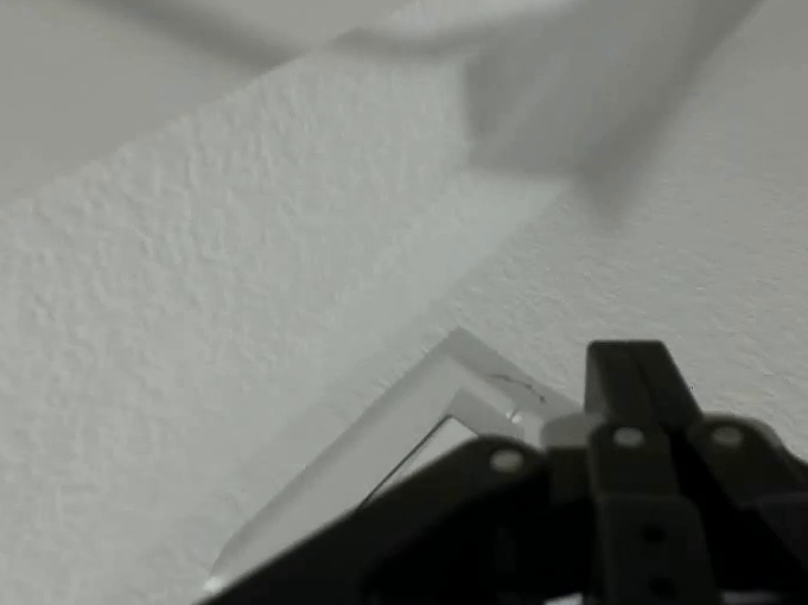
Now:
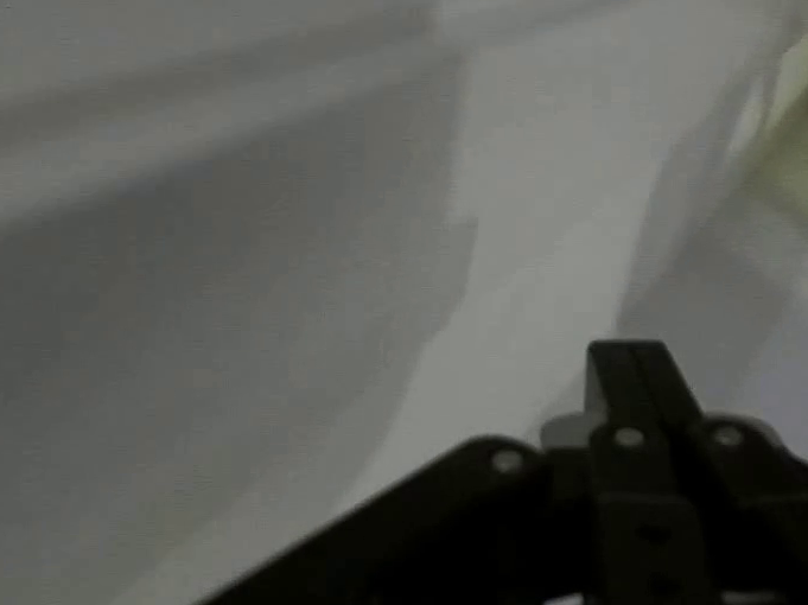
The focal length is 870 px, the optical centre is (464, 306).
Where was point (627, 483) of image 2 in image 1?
on the gripper
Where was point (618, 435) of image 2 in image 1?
on the gripper
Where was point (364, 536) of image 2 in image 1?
on the gripper
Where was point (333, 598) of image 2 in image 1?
on the gripper
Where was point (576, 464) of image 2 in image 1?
on the gripper
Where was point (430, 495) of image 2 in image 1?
on the gripper
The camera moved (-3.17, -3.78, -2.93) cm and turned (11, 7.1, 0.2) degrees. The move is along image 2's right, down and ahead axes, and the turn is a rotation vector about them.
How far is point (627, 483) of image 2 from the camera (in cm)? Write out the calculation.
In image 1: it moves with the camera, so can't triangulate
Depth by eye ≈ 11.6 cm
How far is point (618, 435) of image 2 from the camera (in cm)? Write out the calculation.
In image 1: it moves with the camera, so can't triangulate
Depth by eye ≈ 12.9 cm
